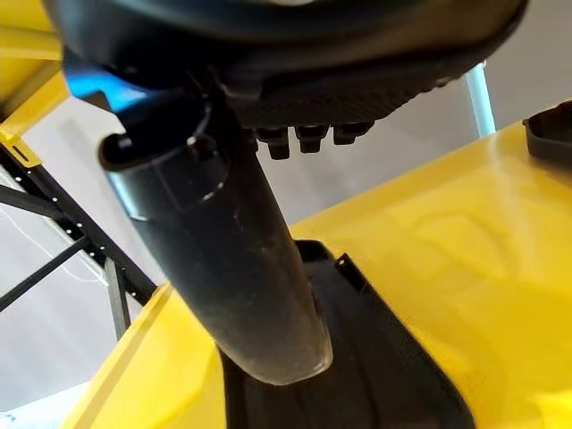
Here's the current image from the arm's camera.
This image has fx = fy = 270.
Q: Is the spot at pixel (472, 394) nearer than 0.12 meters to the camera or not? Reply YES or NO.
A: NO
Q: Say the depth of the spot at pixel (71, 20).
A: 0.045 meters
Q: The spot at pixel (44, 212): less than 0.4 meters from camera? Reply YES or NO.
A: NO
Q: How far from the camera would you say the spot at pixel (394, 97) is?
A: 0.065 meters
